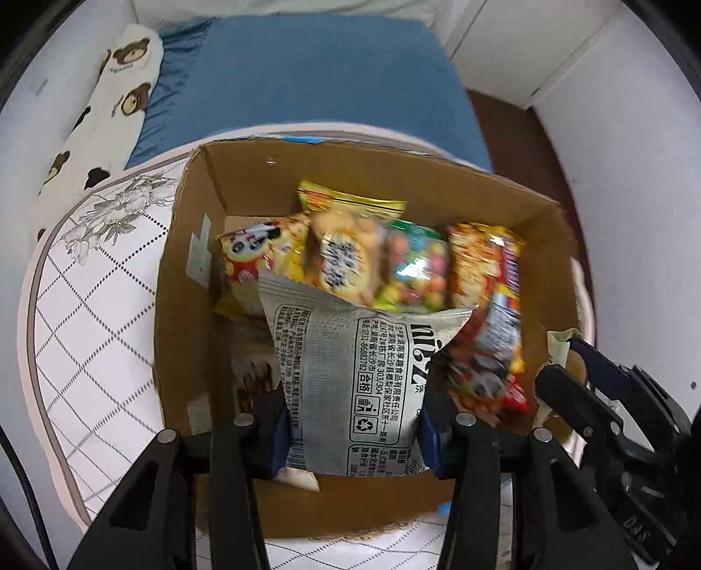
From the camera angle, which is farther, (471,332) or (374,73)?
(374,73)

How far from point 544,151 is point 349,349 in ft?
7.108

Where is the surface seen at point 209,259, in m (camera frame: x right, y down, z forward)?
(-0.112, -0.029, 0.188)

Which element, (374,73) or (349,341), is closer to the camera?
(349,341)

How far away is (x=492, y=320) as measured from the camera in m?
0.239

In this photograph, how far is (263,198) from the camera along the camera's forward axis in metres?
0.196

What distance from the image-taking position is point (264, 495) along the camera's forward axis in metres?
0.161

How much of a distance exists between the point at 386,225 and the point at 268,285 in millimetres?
155

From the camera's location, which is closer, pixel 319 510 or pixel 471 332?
pixel 319 510

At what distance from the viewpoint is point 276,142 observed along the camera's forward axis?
0.140 m

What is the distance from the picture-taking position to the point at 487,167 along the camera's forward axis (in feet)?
2.353

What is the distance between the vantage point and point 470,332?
23.4 centimetres

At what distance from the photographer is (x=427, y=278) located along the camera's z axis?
0.242 meters

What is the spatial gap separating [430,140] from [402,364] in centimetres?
78.8

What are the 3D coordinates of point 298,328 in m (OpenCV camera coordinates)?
(-0.019, 0.011, 0.093)

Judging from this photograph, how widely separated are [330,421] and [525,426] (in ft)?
0.848

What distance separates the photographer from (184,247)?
15.0cm

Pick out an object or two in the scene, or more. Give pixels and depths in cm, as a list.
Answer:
- open brown cardboard box [184,281]: 15.4 cm
- grey-and-white printed foil snack packet [351,386]: 8.6 cm
